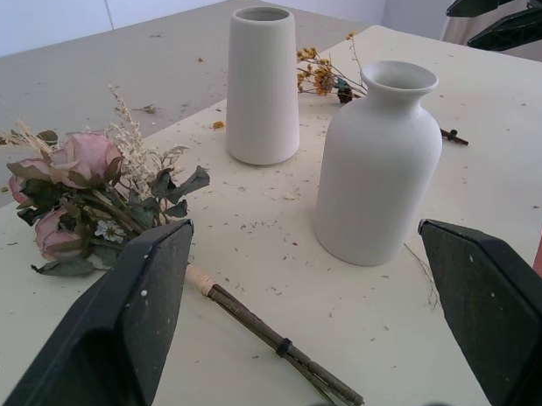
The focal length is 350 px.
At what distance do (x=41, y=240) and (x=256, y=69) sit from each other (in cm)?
21.2

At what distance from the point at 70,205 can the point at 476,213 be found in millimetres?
333

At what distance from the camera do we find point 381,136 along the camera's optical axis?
0.666 feet

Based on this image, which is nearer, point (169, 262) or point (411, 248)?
point (169, 262)

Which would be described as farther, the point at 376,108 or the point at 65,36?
the point at 65,36

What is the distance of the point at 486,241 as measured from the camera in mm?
75

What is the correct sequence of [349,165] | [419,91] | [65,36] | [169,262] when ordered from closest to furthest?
[169,262] → [419,91] → [349,165] → [65,36]

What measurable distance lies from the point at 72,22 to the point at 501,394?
778 mm

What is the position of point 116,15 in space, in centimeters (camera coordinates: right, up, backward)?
(-30.5, 37.3, -68.0)

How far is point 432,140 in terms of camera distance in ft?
0.685

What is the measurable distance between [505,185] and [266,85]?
258 mm

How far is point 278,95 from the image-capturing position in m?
0.314

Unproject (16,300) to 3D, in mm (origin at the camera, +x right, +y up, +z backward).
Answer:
(-177, -68, -237)

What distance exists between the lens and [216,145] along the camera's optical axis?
1.261ft

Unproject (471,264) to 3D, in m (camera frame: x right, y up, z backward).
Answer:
(0.045, -0.014, -0.077)

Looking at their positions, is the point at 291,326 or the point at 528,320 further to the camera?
the point at 291,326

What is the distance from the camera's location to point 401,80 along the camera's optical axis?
0.221m

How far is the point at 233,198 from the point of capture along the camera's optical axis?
321mm

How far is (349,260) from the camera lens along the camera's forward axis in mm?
263

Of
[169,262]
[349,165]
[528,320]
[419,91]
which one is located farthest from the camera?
[349,165]

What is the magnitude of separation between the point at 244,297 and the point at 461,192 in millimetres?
237

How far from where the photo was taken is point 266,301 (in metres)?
0.241

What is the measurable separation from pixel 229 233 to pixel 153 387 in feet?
0.714
